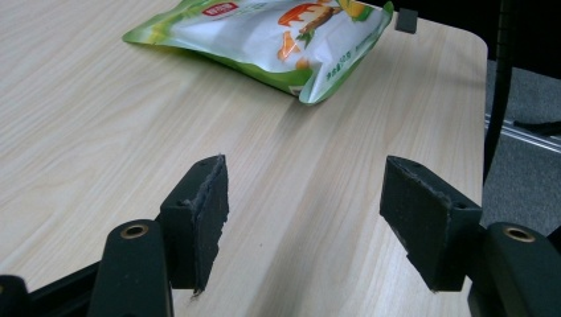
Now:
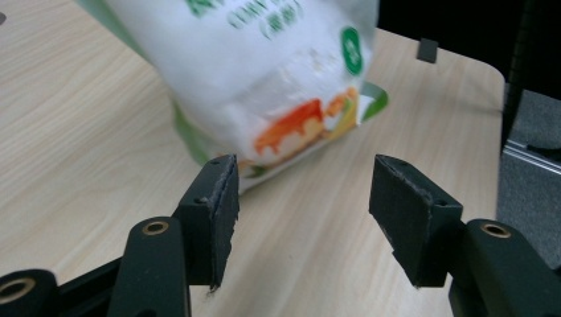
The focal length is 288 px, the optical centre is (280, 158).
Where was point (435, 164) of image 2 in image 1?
[417, 137]
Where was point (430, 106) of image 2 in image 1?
[411, 77]
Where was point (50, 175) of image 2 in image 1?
out of view
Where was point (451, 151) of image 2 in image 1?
[434, 122]
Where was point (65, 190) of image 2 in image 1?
[6, 187]
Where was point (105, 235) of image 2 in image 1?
[51, 234]
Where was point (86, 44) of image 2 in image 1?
[34, 28]
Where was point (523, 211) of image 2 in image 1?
[512, 187]
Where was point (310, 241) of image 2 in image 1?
[282, 226]
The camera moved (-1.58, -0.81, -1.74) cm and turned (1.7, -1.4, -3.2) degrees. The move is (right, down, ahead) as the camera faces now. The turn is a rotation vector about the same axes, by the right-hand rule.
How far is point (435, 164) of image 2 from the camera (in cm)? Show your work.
Same point in image 1: (417, 137)
Lens distortion: small
Without the rotation = (417, 137) rotated by (-1.7, 1.4, 3.2) degrees = (426, 153)
Parallax in y = 153 - 164 = -11 px
Pixels from centre = 153 - 158 = -5 px
Depth = (focal length * move down - pixels from centre * move ahead) / parallax = (288 * (-0.81) - (-5) * (-1.74)) / (-11) = (-233.28 - 8.7) / (-11) = -241.98 / (-11) = 22.0 cm
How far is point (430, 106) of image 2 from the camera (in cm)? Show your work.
Same point in image 1: (411, 77)
Lens distortion: small
Without the rotation = (411, 77) rotated by (-1.7, 1.4, 3.2) degrees = (423, 93)
Parallax in y = 93 - 106 = -13 px
Pixels from centre = 93 - 158 = -65 px
Depth = (focal length * move down - pixels from centre * move ahead) / parallax = (288 * (-0.81) - (-65) * (-1.74)) / (-13) = (-233.28 - 113.1) / (-13) = -346.38 / (-13) = 26.6 cm
